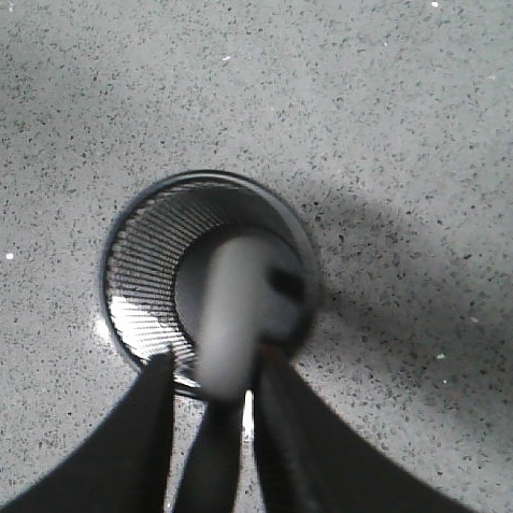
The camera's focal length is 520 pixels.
The sideways and vertical offset from the gripper's axis to the blurred scissors handle @ (233, 311) is 0.1 inches to the right and 0.6 inches up.
To reach the bucket @ (146, 280), the hand has to go left.
Along the camera's viewing axis, the blurred scissors handle @ (233, 311) is 4.6 inches out.
The forward offset of the bucket @ (146, 280) from the gripper's fingertips along the gripper's pointing direction is 5.5 inches.
